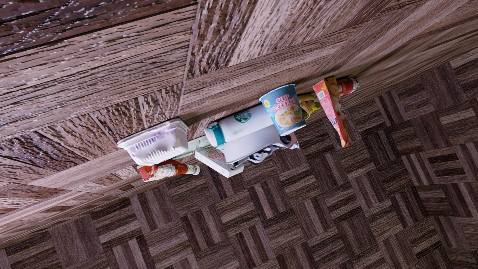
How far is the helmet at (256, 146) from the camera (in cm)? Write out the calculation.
Edge pixels: (225, 159), (294, 133)
Physical span ≈ 23.3 cm
Span in the image = √((294 − 225)² + (159 − 133)²) = 74 px
Focal length ≈ 340 px
Distance from the camera = focal length × physical span ÷ span in the image = 340 × 23.3 ÷ 74 = 107.1 cm
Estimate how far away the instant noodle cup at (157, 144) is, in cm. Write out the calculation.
Edge pixels: (127, 151), (188, 127)
Physical span ≈ 14.6 cm
Span in the image = √((188 − 127)² + (151 − 127)²) = 66 px
Distance from the camera = focal length × physical span ÷ span in the image = 340 × 14.6 ÷ 66 = 75.2 cm
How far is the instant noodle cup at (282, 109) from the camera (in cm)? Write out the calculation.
Edge pixels: (275, 88), (296, 130)
Physical span ≈ 11.7 cm
Span in the image = √((296 − 275)² + (130 − 88)²) = 47 px
Distance from the camera = focal length × physical span ÷ span in the image = 340 × 11.7 ÷ 47 = 84.6 cm
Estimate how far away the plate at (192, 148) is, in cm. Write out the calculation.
Edge pixels: (171, 159), (209, 141)
Physical span ≈ 14.3 cm
Span in the image = √((209 − 171)² + (159 − 141)²) = 42 px
Distance from the camera = focal length × physical span ÷ span in the image = 340 × 14.3 ÷ 42 = 115.8 cm
